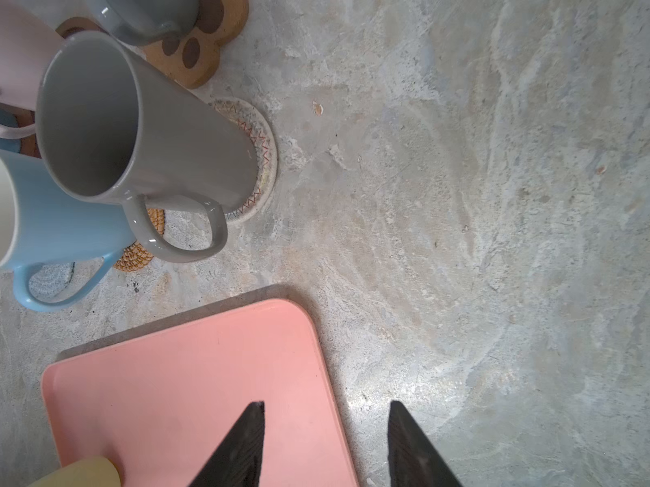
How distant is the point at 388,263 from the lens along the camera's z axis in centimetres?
22.3

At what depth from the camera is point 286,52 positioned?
0.802 ft

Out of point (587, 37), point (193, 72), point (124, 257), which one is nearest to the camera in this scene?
point (587, 37)

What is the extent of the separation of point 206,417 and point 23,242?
211 mm

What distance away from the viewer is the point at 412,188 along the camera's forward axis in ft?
0.712

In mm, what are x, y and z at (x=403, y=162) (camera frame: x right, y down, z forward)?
(61, -57, 219)

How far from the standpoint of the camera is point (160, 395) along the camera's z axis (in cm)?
29.0

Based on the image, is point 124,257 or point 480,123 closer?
point 480,123

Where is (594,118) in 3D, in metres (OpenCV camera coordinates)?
(0.172, -0.074, 0.186)

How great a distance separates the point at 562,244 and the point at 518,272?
0.101 feet

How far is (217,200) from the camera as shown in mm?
219

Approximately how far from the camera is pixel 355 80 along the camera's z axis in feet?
0.750

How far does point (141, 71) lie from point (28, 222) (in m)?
0.143

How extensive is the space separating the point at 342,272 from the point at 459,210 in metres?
0.100

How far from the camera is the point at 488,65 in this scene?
202 mm

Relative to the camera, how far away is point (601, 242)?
18.5 cm

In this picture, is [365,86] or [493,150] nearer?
[493,150]

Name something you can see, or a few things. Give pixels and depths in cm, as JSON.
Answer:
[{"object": "paw-shaped coaster", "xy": [197, 50], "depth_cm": 26.2}]
